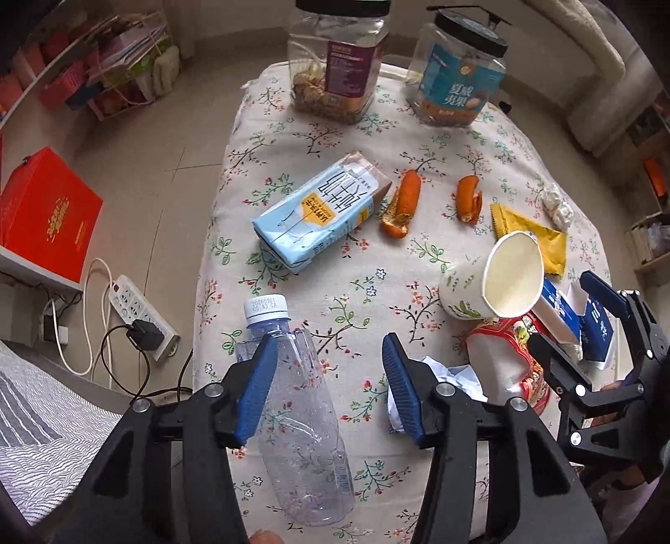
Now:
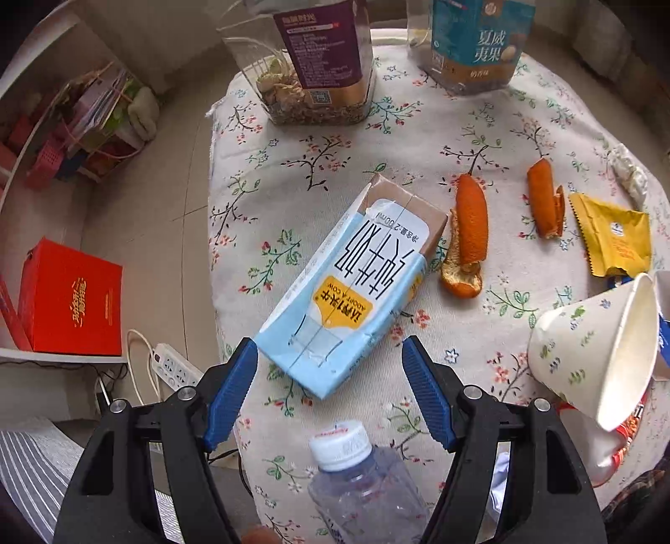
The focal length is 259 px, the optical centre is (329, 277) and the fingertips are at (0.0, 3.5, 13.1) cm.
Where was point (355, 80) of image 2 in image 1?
[359, 95]
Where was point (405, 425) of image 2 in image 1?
[341, 317]
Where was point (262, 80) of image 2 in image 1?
[299, 76]
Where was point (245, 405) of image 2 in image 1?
[222, 282]
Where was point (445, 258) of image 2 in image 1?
[386, 210]
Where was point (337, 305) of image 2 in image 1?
[314, 210]
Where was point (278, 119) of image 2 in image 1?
[298, 106]
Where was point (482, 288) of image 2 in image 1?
[407, 235]
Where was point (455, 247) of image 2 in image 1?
[393, 206]
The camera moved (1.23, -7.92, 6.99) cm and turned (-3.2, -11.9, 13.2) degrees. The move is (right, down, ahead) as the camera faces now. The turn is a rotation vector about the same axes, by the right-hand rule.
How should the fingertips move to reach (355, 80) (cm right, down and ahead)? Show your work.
Same point in image 1: (359, 95)
Lens distortion: too large to triangulate
Depth ≈ 14.2 cm
Right of the camera ≈ 1.8 cm
Down from the camera ≈ -13.8 cm
Offset = (right, down, depth) − fingertips = (1.8, -13.8, 14.2) − (0.0, 3.5, 13.1) = (1.8, -17.3, 1.1) cm
Would the fingertips close on that exact spot? no
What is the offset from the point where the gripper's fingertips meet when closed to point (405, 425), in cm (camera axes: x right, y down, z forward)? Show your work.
Same point in image 1: (341, 317)
Lens distortion: too large to triangulate
Depth ≈ 13.7 cm
Right of the camera ≈ 4.7 cm
Down from the camera ≈ 9.2 cm
Offset = (right, down, depth) − fingertips = (4.7, 9.2, 13.7) − (0.0, 3.5, 13.1) = (4.7, 5.7, 0.6) cm
Would the fingertips close on that exact spot? no
